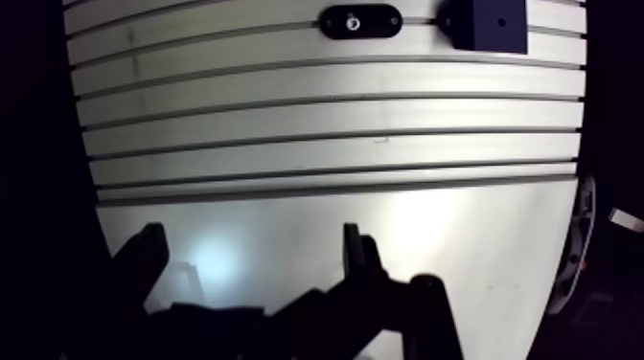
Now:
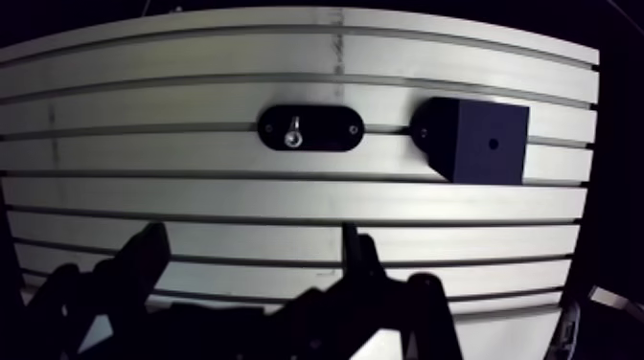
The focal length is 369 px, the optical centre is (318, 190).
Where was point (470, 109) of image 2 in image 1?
[481, 0]
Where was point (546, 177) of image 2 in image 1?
[550, 60]
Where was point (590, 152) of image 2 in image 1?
[585, 41]
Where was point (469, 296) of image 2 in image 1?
[497, 161]
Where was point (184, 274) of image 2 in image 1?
[260, 155]
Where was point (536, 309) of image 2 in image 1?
[557, 177]
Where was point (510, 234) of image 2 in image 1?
[526, 106]
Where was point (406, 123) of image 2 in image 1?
[434, 16]
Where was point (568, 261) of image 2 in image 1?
[578, 135]
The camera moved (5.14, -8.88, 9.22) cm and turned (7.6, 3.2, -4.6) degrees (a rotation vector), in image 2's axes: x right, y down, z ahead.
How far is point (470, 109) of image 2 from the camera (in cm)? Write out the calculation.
Match in image 1: (481, 0)
Lens distortion: too large to triangulate
Depth by eye ≈ 29.2 cm
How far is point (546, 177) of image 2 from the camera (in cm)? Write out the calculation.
Match in image 1: (550, 60)
Lens distortion: too large to triangulate
Depth by eye ≈ 37.8 cm
